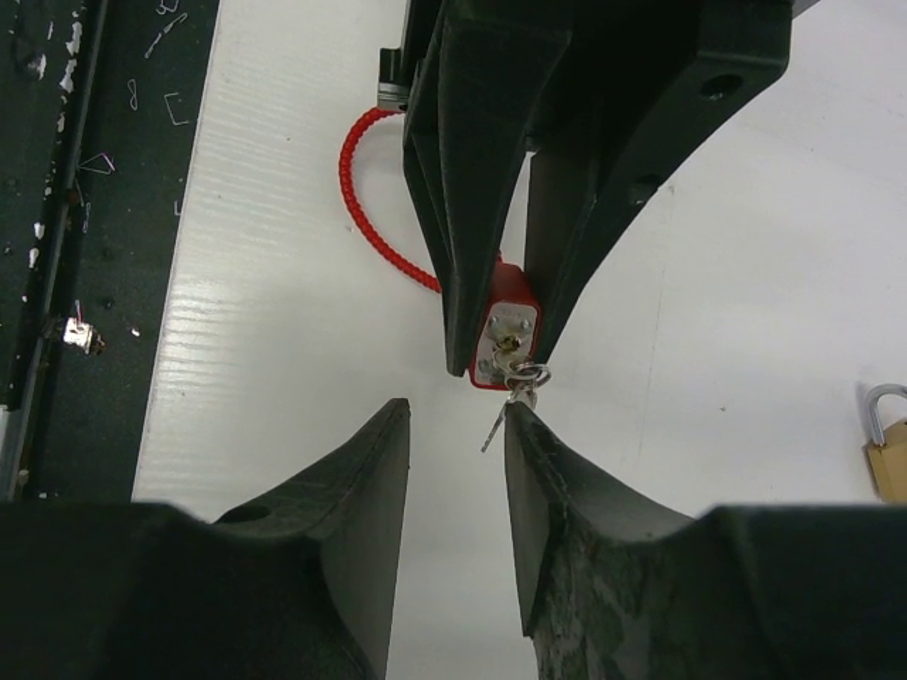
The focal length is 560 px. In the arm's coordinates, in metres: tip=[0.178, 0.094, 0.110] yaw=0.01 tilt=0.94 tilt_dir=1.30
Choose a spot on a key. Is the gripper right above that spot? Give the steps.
Key: at (517, 370)
Spot straight below the gripper: (374, 391)
Error right in the picture ≈ 0.025 m
Error up in the picture ≈ 0.012 m
Picture right, in the arm's axes = (cos(yaw), sin(yaw)) = (cos(0.01), sin(0.01)) = (1.000, 0.010)
Picture up, in the arm's axes = (-sin(yaw), cos(yaw)) = (-0.010, 1.000)
Move = error right * picture right + error up * picture up = 0.025 * (1.000, 0.010) + 0.012 * (-0.010, 1.000) = (0.025, 0.012) m
Target = tip + move = (0.178, 0.094) + (0.025, 0.012) = (0.203, 0.106) m
Length of the move = sqrt(0.025^2 + 0.012^2) = 0.028 m
Lined up (within 0.02 m)? 0.028 >= 0.02, so no
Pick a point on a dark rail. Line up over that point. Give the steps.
Dark rail: at (63, 207)
Spot straight below the gripper: (374, 391)
Error right in the picture ≈ -0.123 m
Error up in the picture ≈ 0.074 m
Picture right, in the arm's axes = (cos(yaw), sin(yaw)) = (cos(0.01), sin(0.01)) = (1.000, 0.010)
Picture up, in the arm's axes = (-sin(yaw), cos(yaw)) = (-0.010, 1.000)
Move = error right * picture right + error up * picture up = -0.123 * (1.000, 0.010) + 0.074 * (-0.010, 1.000) = (-0.124, 0.073) m
Target = tip + move = (0.178, 0.094) + (-0.124, 0.073) = (0.054, 0.167) m
Length of the move = sqrt((-0.124)^2 + 0.073^2) = 0.144 m
Already lined up (within 0.02 m)? 0.144 >= 0.02, so no
